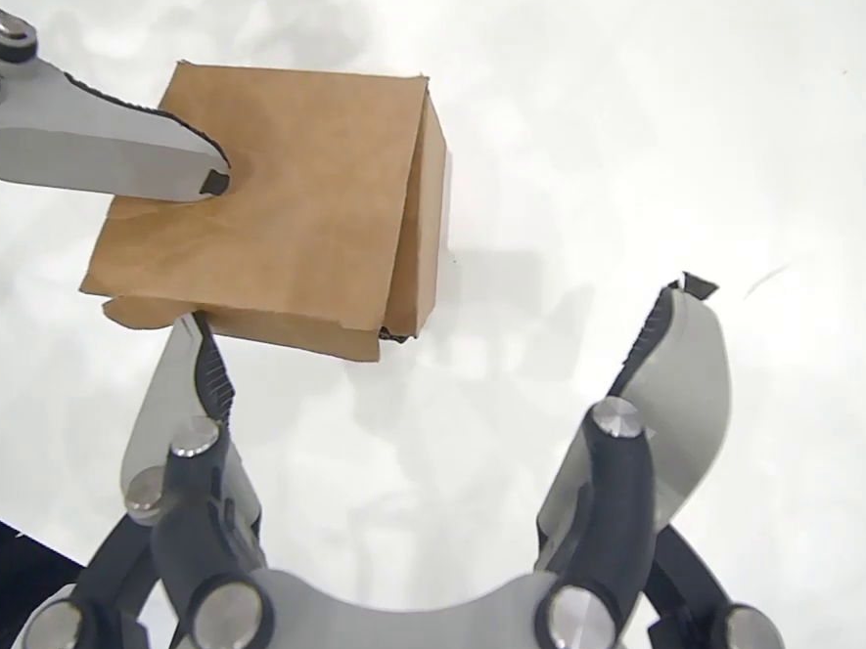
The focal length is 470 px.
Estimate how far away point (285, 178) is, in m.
0.126
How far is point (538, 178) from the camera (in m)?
0.213
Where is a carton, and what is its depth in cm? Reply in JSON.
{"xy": [285, 215], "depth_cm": 12.3}
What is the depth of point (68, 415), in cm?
27.2
